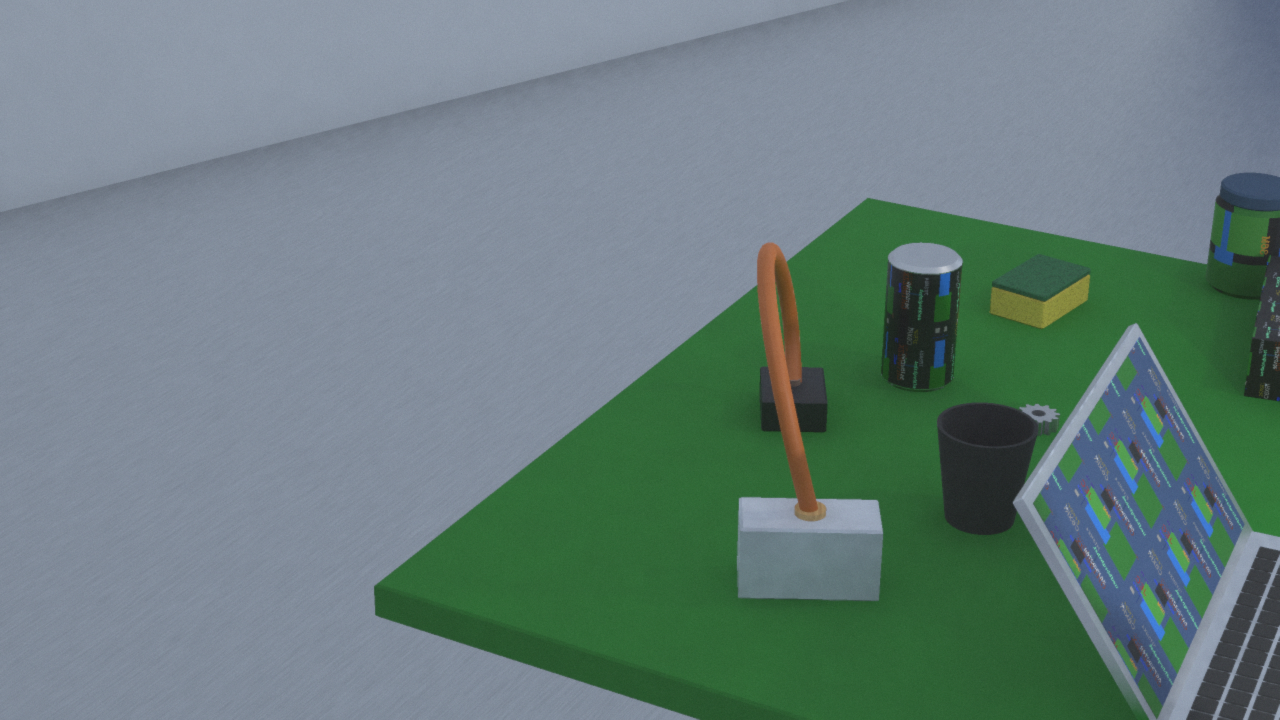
3D dist the cup seen at (983,464) to the can seen at (921,316): 26 centimetres.
proximity winner the jar seen at (1244,234) vs the cup seen at (983,464): The cup.
estimated depth of the spot at pixel (871,557): 161 centimetres.
relative depth the gear seen at (1043,418) wrt the spot at pixel (1199,561): 27 centimetres.
farther from camera (the spot at pixel (852,23) vs the can seen at (921,316)): The spot at pixel (852,23).
line length the jar seen at (1244,234) to the gear seen at (1043,418): 38 centimetres.
farther from lens, the spot at pixel (894,356) or the spot at pixel (135,522): The spot at pixel (135,522).
